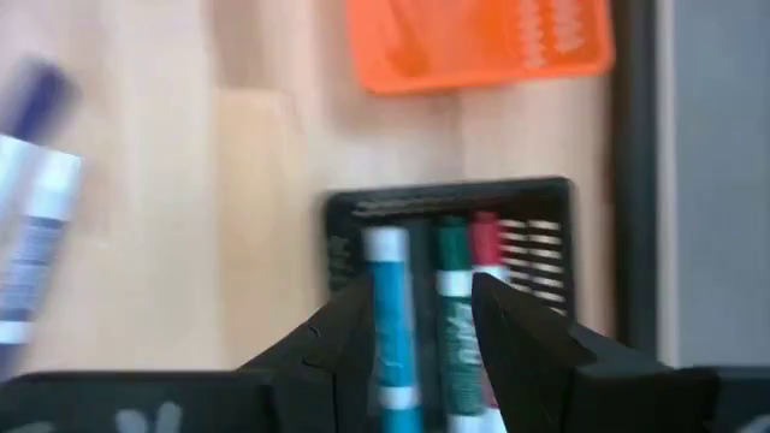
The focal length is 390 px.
How far does the arm still need to advance before the fingertips are even with the blue marker at (386, 239)? Use centimeters. A rough figure will do. Use a full sentence.
Answer:
The remaining forward travel before the fingers are even with the blue marker at (386, 239) is 8 cm.
What's the fingertip-to-target distance if the target is the green marker at (461, 356)? Use centimeters. A rough figure will do. Use a full sentence.
Answer:
Measured at the fingertips, my distance to the green marker at (461, 356) is 11 cm.
Is the red marker at (485, 227) positioned less than 20 cm from the arm's fingertips? Return a boolean.
Answer:
True
left/right distance from the fingertips to the blue marker at (386, 239)
Use centimeters. A rough figure will do. Use a full sentence.
Answer:
The off-center distance of the blue marker at (386, 239) from the gripper centerline is 1 cm left.
